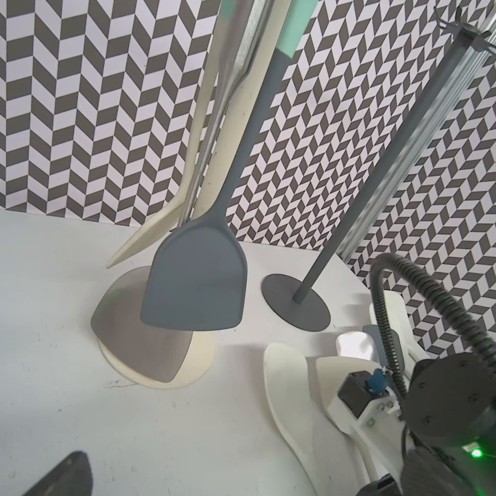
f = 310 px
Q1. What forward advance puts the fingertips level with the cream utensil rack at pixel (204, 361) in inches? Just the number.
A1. 9.4

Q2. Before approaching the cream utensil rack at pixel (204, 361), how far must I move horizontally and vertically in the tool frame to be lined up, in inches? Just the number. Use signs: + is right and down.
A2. [-1.2, 7.0]

